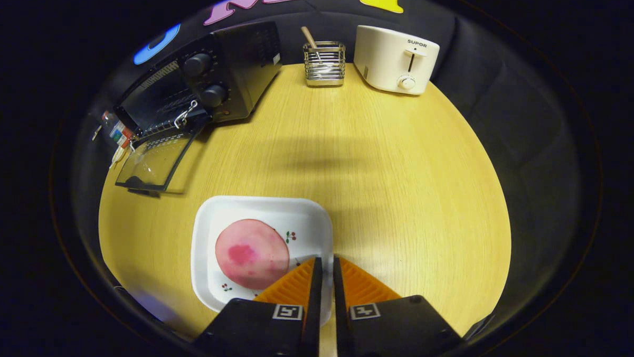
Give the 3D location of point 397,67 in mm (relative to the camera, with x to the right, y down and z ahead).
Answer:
(145, -243, 224)

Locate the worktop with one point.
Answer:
(387, 166)

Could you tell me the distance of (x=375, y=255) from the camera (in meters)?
0.16

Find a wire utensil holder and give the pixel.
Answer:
[324, 64]

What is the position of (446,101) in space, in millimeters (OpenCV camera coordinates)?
(325, -234, 293)

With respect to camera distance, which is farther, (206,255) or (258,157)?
(258,157)

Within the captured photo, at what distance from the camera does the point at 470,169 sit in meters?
0.20

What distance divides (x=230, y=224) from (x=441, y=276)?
0.27m

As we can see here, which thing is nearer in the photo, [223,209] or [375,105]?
[223,209]

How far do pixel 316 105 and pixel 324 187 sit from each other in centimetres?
17.6

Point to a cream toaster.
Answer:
(395, 58)

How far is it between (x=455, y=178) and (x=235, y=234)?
315 mm

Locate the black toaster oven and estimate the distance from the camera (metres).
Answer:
[208,82], 0.160 metres

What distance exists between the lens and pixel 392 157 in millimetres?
216

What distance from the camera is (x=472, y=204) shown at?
172 millimetres

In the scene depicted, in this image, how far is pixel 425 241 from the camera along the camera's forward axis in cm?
15.7

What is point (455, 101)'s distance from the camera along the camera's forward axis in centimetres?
45.1

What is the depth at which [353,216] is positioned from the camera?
180 millimetres

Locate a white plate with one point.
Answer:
(213,224)

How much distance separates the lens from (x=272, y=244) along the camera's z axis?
0.529ft

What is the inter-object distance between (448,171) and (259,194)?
273 millimetres

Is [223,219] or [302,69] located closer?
[223,219]
